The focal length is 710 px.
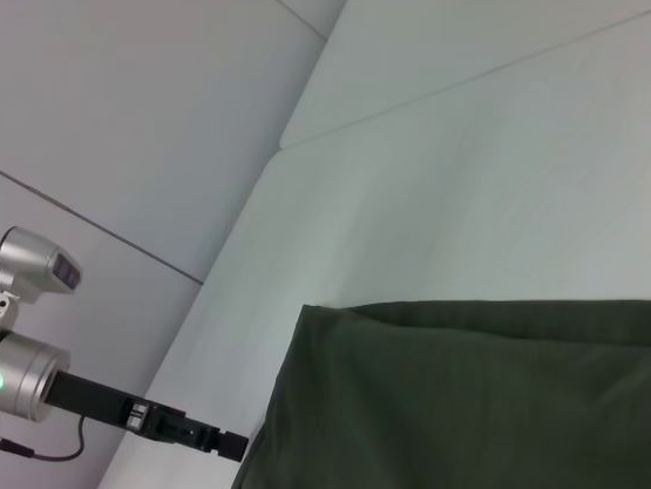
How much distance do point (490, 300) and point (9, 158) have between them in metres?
0.616

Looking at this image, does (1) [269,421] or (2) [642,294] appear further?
(1) [269,421]

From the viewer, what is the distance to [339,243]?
0.647 metres

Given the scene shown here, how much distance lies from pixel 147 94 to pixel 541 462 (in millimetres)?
708

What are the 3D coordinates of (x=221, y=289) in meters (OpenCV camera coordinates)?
(-0.124, 0.053, 0.848)

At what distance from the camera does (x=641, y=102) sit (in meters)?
0.415

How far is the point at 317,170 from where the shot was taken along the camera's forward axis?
30.98 inches

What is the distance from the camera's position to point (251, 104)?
3.163ft

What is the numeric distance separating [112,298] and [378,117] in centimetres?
39.9

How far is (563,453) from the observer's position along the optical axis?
1.093ft

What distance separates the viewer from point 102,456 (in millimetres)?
866

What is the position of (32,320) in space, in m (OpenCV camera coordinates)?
(-0.336, 0.088, 0.833)

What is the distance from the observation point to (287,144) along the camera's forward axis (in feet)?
2.996

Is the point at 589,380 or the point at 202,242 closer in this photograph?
the point at 589,380

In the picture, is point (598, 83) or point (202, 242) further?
point (202, 242)

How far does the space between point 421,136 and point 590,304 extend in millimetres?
288

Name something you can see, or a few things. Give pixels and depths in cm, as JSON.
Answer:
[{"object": "shirt", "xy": [495, 427], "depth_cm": 36.8}]

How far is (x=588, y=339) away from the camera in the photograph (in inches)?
14.01
